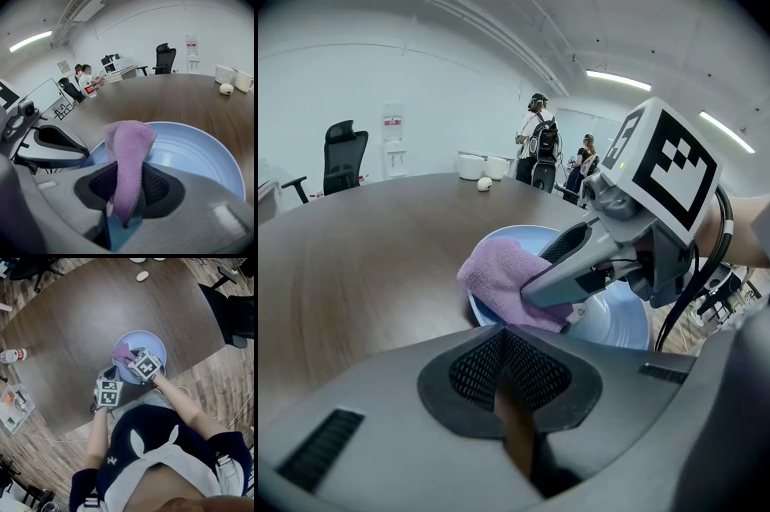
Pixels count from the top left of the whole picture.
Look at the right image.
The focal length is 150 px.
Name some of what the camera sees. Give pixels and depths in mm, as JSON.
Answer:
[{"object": "plate", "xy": [611, 321], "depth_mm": 179}, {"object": "cloth", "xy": [501, 281], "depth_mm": 136}]

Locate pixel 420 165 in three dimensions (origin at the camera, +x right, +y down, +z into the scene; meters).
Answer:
(-1.493, -1.472, 1.958)

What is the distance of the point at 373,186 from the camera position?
34.9cm

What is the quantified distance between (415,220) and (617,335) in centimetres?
38.1

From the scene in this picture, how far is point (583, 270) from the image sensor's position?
0.10 m

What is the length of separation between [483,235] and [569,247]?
16.1 centimetres

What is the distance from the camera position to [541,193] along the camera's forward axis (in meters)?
0.65

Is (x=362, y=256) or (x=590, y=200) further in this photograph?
(x=362, y=256)

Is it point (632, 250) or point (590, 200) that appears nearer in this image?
point (632, 250)

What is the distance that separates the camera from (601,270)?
106 mm

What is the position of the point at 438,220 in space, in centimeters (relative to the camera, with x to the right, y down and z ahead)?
(-15.1, -7.2, 27.7)

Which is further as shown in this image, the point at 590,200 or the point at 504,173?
the point at 504,173

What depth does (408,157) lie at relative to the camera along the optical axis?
1.73 meters

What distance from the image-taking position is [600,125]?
3.30 meters

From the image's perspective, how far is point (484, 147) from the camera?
2772 millimetres

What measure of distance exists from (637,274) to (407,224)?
0.34 m

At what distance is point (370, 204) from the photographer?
0.27m

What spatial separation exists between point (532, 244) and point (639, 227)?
19.4 cm
